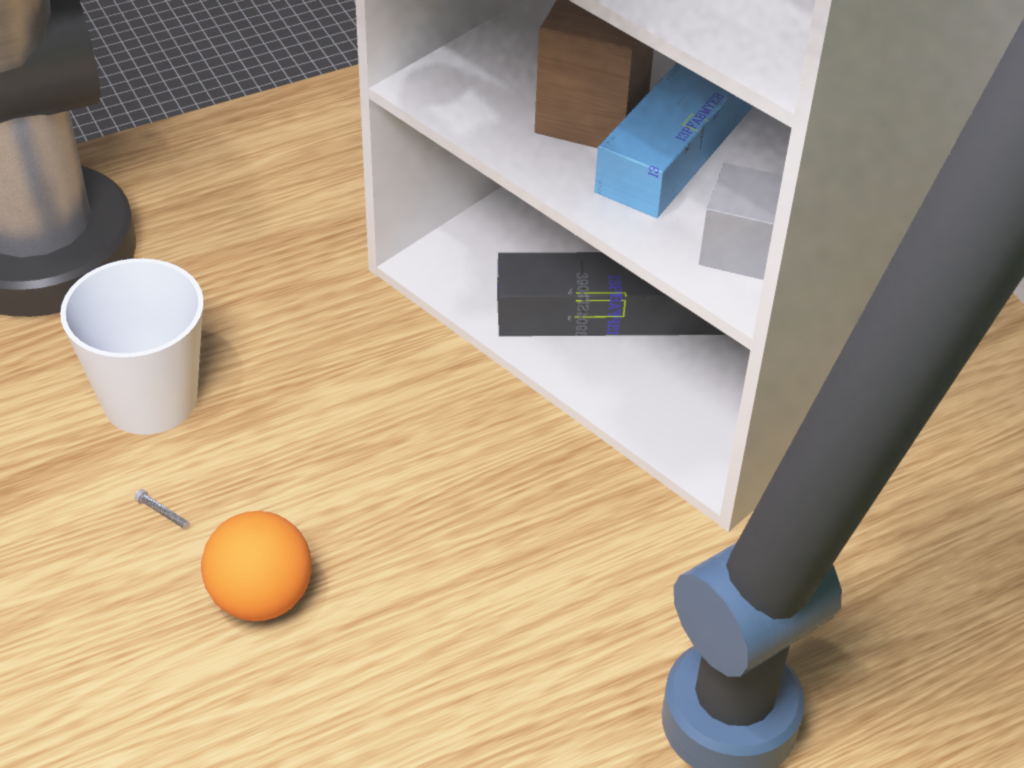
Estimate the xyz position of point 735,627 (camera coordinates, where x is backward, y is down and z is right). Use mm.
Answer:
(-871, 126, 115)

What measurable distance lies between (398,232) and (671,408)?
0.247 meters

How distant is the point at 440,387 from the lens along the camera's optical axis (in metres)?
1.180

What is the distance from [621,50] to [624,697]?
1.286 feet

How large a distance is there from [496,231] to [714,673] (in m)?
0.458

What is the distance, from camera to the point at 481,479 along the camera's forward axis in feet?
3.688

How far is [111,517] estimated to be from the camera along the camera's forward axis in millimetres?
1094

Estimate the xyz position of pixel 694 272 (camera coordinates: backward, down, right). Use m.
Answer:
(-1.015, -0.067, 0.110)

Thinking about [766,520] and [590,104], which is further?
[590,104]

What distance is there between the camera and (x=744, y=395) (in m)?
1.010

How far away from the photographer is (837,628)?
1050mm

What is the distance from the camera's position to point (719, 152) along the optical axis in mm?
1094

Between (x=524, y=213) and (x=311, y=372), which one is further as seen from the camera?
(x=524, y=213)

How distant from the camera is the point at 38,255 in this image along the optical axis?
1210mm

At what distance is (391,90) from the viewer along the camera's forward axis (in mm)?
1129

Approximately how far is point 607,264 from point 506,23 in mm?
183

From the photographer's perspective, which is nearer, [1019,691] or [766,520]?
[766,520]
